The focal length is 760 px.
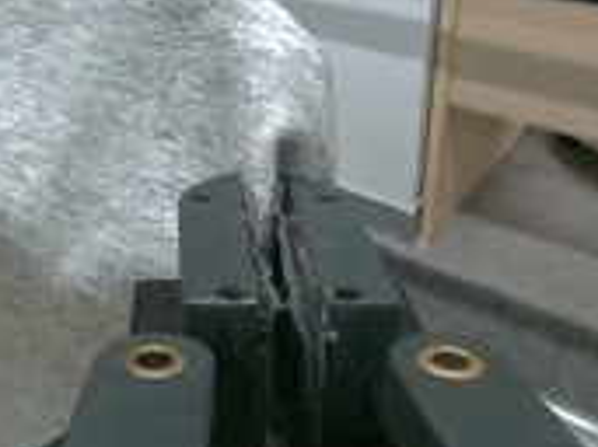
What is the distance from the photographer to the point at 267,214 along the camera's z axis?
11.2 centimetres

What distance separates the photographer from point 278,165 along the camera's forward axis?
12.1 centimetres

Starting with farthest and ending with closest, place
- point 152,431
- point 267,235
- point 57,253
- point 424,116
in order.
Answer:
point 424,116, point 57,253, point 267,235, point 152,431

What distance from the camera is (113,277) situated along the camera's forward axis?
0.14m

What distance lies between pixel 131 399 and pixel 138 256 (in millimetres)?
72

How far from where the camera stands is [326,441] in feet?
0.27

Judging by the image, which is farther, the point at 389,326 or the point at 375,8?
the point at 375,8

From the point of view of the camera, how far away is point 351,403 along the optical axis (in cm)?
8.0

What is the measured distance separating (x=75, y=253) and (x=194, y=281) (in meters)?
0.07

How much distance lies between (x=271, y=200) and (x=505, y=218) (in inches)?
64.55

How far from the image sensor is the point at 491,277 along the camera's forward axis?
154.1cm

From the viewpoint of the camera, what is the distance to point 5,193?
0.15 m

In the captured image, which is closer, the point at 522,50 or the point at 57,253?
the point at 57,253

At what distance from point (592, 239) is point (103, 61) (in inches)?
63.31

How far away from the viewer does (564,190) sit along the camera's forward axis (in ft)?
5.84

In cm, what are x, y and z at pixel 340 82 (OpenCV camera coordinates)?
(7.8, -28.2, 152.5)

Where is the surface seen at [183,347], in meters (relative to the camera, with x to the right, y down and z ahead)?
(-0.011, 0.012, 0.071)

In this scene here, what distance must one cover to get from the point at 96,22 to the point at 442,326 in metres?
1.33

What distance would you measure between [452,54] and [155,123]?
1333 millimetres

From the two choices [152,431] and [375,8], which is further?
[375,8]

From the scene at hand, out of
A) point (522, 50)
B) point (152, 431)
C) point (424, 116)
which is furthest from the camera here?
point (424, 116)

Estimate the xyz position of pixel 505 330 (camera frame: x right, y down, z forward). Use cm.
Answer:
(35.9, 18.8, 142.3)

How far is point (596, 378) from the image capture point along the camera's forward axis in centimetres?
133.6
